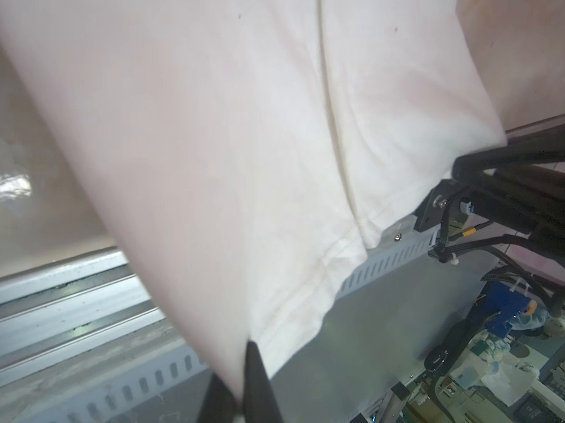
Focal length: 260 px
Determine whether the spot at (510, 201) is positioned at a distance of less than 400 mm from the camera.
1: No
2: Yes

2

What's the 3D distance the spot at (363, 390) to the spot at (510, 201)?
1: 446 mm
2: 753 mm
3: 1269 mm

1

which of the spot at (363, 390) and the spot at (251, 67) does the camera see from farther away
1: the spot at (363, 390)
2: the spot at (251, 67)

1

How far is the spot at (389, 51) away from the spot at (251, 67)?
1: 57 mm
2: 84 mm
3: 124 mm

2

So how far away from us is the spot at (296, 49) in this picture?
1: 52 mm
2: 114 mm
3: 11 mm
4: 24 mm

2

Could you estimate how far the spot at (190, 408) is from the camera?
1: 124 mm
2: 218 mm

2

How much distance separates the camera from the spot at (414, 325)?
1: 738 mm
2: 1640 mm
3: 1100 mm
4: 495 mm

4

